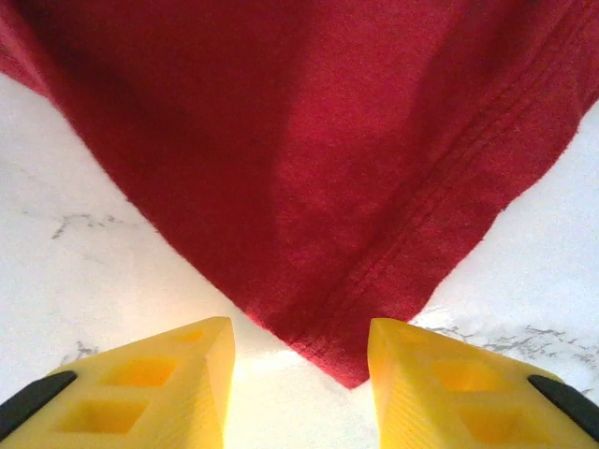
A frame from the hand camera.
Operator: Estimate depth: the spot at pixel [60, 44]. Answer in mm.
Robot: Around 78 mm.
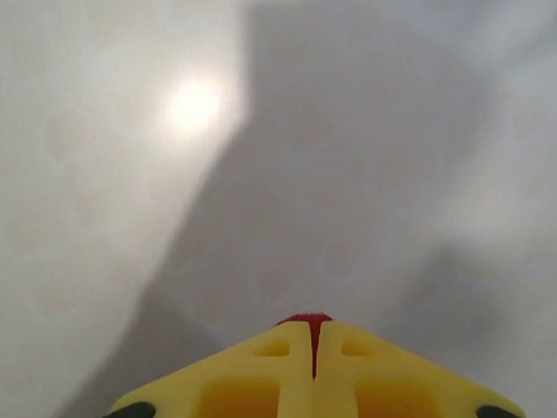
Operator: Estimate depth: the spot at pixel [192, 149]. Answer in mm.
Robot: Around 310 mm.
